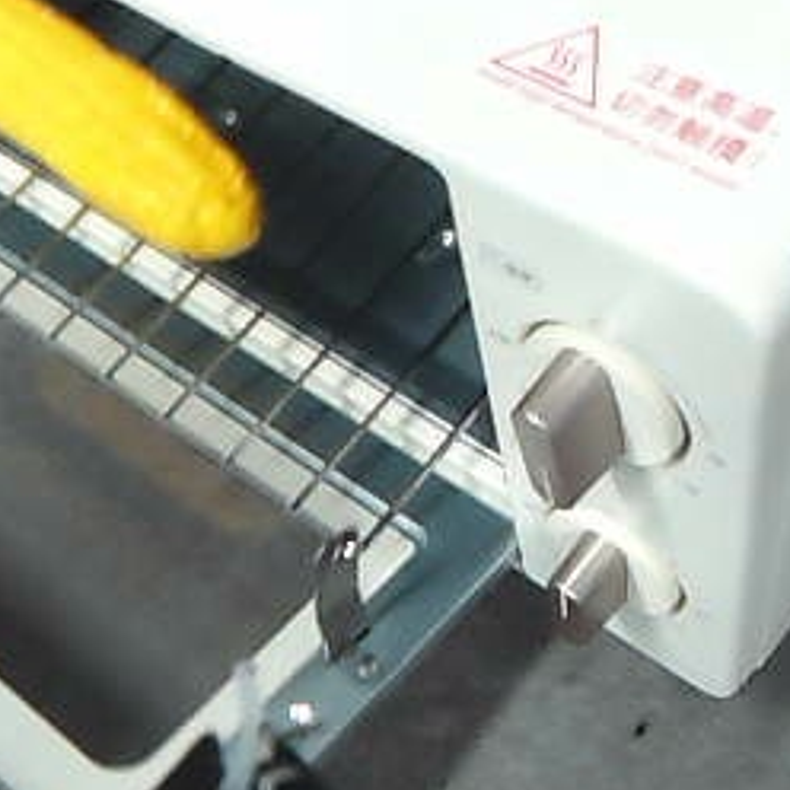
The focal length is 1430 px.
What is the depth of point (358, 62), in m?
0.255
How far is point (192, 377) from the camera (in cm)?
48.5
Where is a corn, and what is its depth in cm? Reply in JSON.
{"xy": [78, 109], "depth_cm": 37.7}
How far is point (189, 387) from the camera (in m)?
0.483
